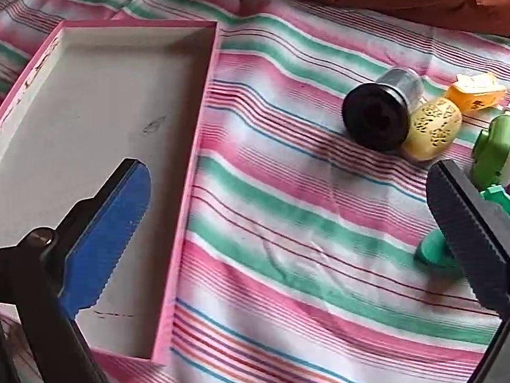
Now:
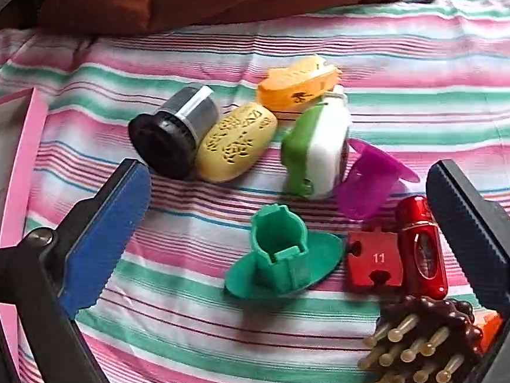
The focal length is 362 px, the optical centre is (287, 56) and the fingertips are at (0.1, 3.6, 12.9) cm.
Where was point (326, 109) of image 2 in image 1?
out of view
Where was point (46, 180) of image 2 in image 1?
[230, 121]
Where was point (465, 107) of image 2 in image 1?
out of view
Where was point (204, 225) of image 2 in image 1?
[401, 196]
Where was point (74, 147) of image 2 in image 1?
[262, 94]
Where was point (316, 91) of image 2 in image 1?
[488, 103]
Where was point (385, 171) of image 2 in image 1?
out of view
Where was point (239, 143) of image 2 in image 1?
[441, 131]
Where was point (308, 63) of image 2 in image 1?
[487, 78]
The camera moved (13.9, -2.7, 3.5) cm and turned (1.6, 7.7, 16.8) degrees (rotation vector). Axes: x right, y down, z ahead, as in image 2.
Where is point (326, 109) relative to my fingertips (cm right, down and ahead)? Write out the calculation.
Same point in image 1: out of view, so can't triangulate
Estimated depth ≈ 24.3 cm
Right of the camera = (x - centre x) · depth / focal length = (326 - 287) · 24.3 / 362 = 2.6 cm
Down from the camera = (y - centre y) · depth / focal length = (109 - 56) · 24.3 / 362 = 3.6 cm
Offset = (right, down, depth) - fingertips = (2.6, 3.6, 24.3) - (0.1, 3.6, 12.9) = (2.5, 0.0, 11.4) cm
Between the fingers? no
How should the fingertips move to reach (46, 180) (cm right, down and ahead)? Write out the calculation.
Same point in image 1: (230, 121)
Lens distortion: too large to triangulate
Estimated depth ≈ 24.3 cm
Right of the camera ≈ -20.4 cm
Down from the camera ≈ 10.4 cm
Offset = (right, down, depth) - fingertips = (-20.4, 10.4, 24.3) - (0.1, 3.6, 12.9) = (-20.5, 6.8, 11.4) cm
Between the fingers? no
